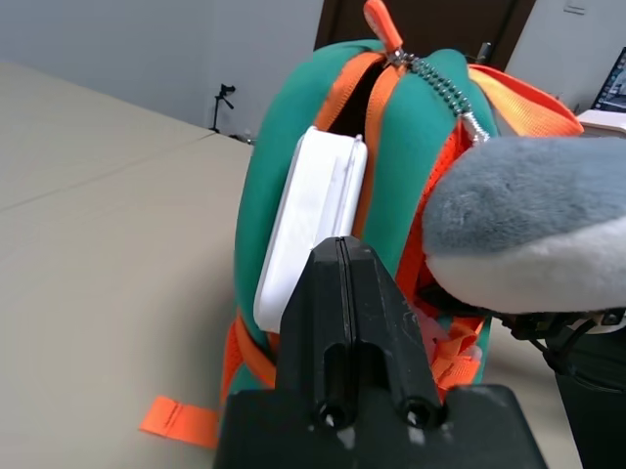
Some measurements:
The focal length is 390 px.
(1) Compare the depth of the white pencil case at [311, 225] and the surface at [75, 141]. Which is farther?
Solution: The surface at [75, 141]
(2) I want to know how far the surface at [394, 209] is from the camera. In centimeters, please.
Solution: 16.7 centimeters
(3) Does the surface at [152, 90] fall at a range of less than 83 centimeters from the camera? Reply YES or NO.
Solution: NO
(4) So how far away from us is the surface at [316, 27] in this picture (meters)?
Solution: 2.110 meters
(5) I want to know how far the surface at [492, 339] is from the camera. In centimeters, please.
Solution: 41.3 centimeters
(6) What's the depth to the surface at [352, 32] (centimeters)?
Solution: 207.6 centimeters
